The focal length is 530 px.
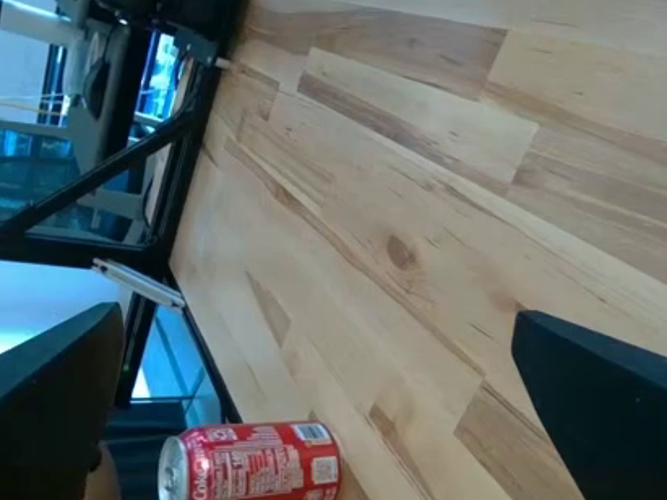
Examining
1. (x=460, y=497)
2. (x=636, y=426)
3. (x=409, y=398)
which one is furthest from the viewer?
(x=409, y=398)

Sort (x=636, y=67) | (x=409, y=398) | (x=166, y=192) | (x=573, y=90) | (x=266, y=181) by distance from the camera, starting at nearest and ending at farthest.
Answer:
(x=636, y=67) → (x=573, y=90) → (x=409, y=398) → (x=266, y=181) → (x=166, y=192)

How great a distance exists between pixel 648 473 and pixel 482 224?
0.246 meters

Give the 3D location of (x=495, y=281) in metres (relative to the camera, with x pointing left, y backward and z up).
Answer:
(-0.090, -0.307, -0.018)

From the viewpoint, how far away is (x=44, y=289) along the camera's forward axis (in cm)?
317.9

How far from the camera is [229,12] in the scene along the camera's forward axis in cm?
65.2

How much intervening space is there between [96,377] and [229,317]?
0.513 metres

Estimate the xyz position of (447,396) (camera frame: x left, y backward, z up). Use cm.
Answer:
(-6.7, -32.5, -8.8)

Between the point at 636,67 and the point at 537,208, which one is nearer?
the point at 636,67

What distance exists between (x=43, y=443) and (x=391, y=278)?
317 millimetres

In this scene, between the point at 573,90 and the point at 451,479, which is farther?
the point at 451,479

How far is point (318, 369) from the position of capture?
0.436 meters

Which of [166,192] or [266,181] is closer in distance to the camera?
[266,181]

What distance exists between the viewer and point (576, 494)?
0.257 m

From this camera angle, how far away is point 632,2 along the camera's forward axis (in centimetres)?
26.1

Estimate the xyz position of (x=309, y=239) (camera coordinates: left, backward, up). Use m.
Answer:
(0.023, -0.471, 0.010)

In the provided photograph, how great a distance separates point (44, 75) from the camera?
8.251 ft

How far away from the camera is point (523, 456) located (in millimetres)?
281

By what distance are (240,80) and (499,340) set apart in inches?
18.74

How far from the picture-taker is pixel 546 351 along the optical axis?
0.102m

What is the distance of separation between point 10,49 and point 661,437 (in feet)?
9.883

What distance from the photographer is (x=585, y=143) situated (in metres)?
0.273

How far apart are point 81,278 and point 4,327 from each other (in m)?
0.544
